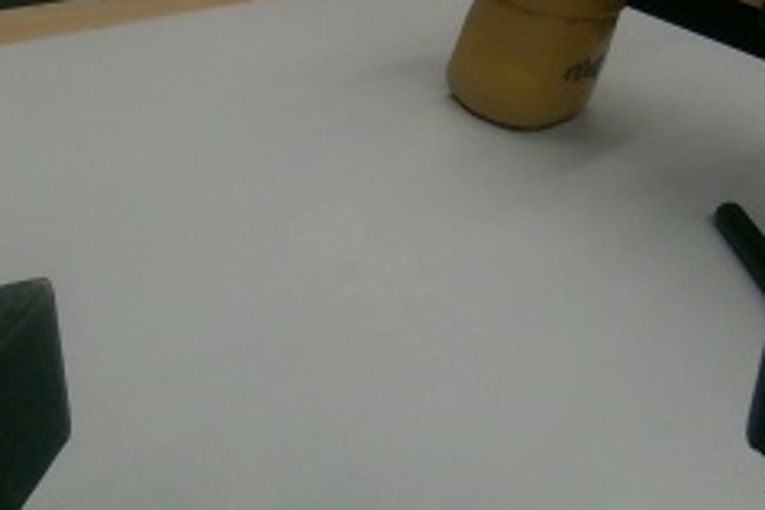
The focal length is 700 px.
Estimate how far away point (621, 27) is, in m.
0.517
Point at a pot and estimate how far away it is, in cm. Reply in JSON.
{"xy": [537, 37], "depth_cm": 33.1}
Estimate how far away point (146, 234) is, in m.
0.262
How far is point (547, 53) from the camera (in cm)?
33.5
